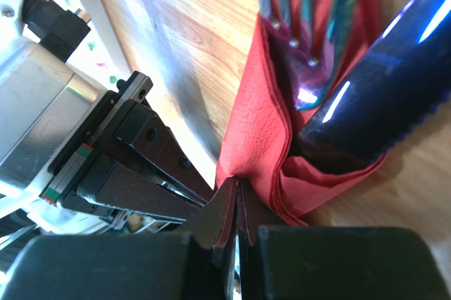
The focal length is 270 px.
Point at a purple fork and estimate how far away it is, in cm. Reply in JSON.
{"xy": [312, 71], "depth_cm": 6.5}
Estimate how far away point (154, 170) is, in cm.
15.5
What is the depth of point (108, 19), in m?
0.234
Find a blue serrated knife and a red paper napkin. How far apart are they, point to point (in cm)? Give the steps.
Blue serrated knife: at (415, 64), depth ≈ 4.3 cm
Red paper napkin: at (295, 188), depth ≈ 9.1 cm
Difference across the image ≈ 2.8 cm
Depth difference = 9.1 - 4.3 = 4.8 cm
Straight-line distance = √(difference across the image² + depth difference²) = √(2.8² + 4.8²) = 5.6 cm
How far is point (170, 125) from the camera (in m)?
0.299
